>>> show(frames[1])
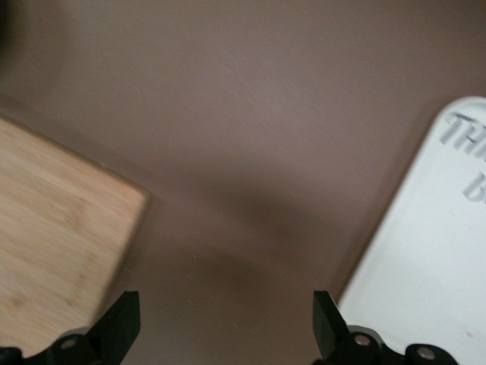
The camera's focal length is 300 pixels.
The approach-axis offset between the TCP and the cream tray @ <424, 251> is 13.3 cm.
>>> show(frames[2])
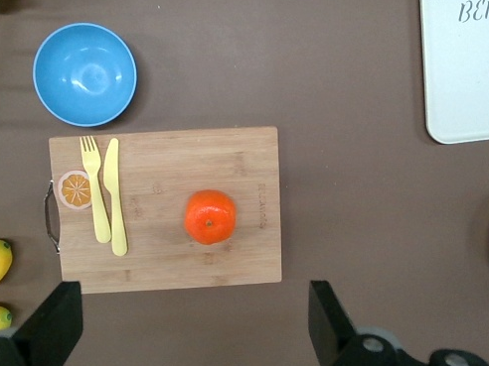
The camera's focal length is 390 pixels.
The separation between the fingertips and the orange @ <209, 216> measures 34.7 cm.
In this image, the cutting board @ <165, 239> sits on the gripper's left.
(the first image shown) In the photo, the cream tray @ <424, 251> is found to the right of the gripper.
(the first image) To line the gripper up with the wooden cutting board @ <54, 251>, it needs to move 19.4 cm to the left.
